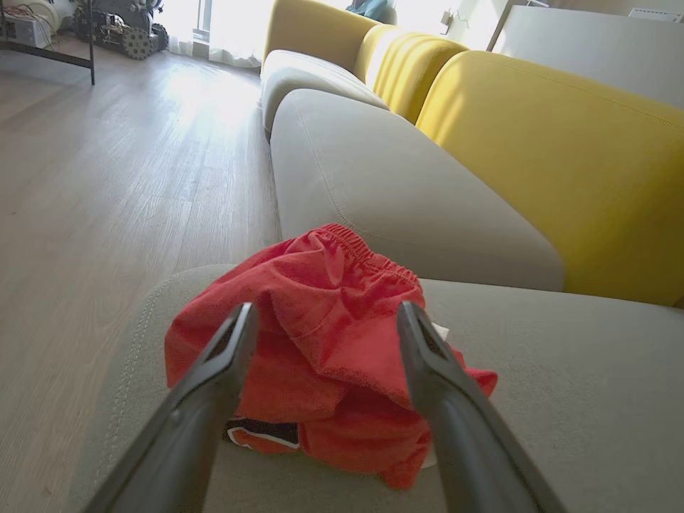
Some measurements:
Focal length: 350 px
Along the camera's viewing axis, the clothing located at 324,335 is 0.17 m out.
The spot at 573,123 is at a depth of 0.88 m.
The spot at 403,121 has a depth from the camera of 1.38 m.
